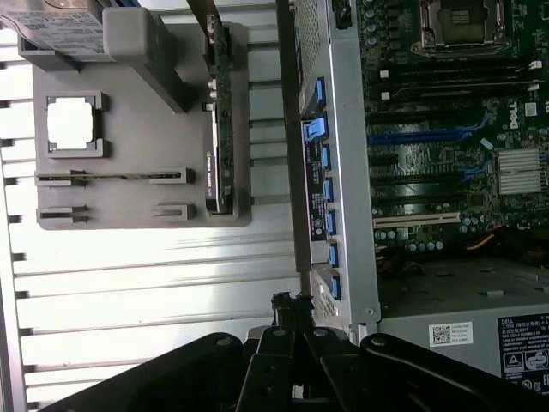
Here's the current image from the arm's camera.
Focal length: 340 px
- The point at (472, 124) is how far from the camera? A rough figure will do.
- 33 centimetres
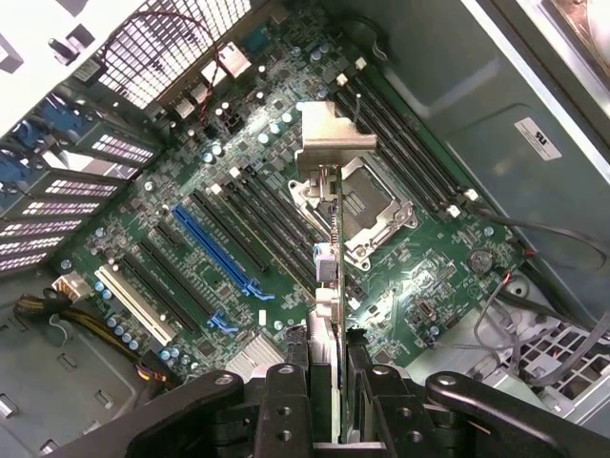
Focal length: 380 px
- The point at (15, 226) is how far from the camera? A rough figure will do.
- 24 centimetres
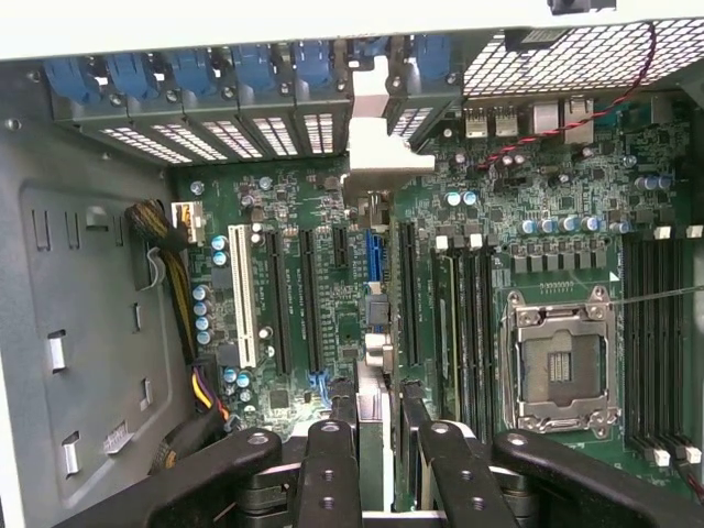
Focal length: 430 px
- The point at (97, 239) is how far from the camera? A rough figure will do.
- 18 centimetres
